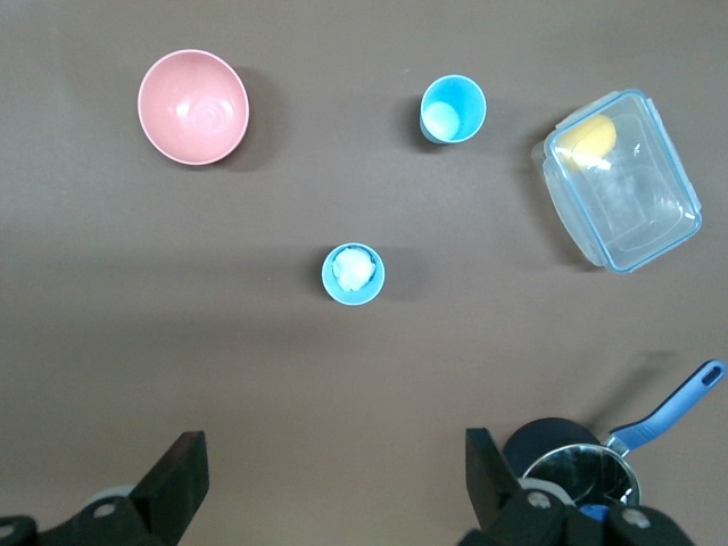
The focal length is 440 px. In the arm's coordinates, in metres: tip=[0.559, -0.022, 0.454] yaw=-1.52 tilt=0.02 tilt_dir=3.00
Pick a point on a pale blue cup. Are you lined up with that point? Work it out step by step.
Pale blue cup: pixel (353, 274)
Going straight down, the gripper lands at: (356, 274)
Gap right in the picture ≈ -0.005 m
Gap up in the picture ≈ 0.000 m
Picture right, in the arm's axes = (cos(yaw), sin(yaw)) = (cos(-1.52), sin(-1.52)) = (0.051, -0.999)
Picture up, in the arm's axes = (-sin(yaw), cos(yaw)) = (0.999, 0.051)
Move = gap right × picture right + gap up × picture up = -0.005 × (0.051, -0.999) + 0.000 × (0.999, 0.051) = (0.000, 0.005) m
Goal = tip + move = (0.559, -0.022) + (0.000, 0.005) = (0.559, -0.017) m
Distance to move = √(0.000² + 0.005²) = 0.005 m
Lined up (within 0.02 m)? 0.005 < 0.02, so yes
